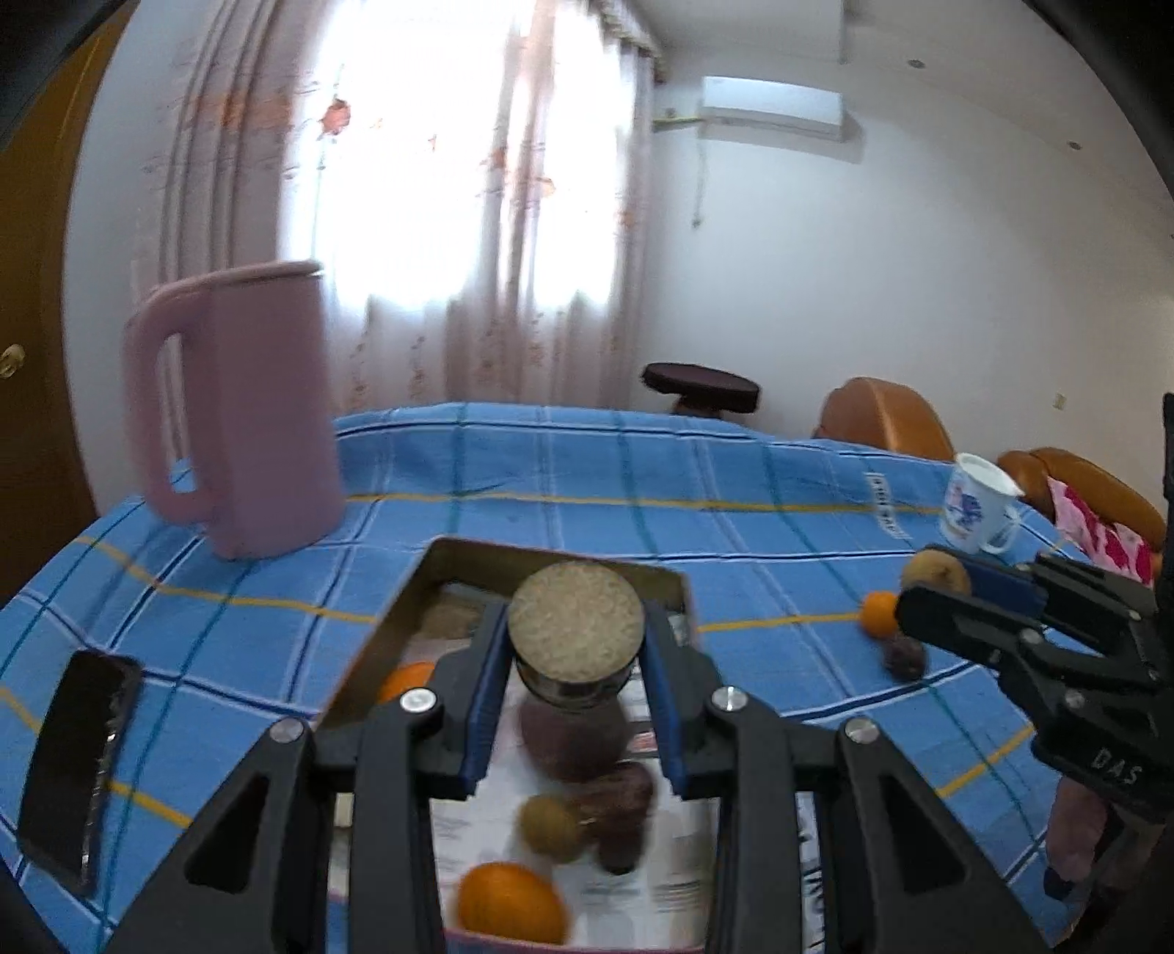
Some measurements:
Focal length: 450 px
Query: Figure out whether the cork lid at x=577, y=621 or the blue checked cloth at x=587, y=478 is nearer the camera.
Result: cork lid
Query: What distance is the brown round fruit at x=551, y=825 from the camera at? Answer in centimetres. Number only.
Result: 13.3
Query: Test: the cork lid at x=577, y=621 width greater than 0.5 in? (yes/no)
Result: yes
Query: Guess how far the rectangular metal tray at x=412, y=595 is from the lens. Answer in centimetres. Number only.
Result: 22.6
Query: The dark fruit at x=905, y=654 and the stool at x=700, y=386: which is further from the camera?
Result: stool
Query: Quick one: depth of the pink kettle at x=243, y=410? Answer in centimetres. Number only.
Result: 24.0
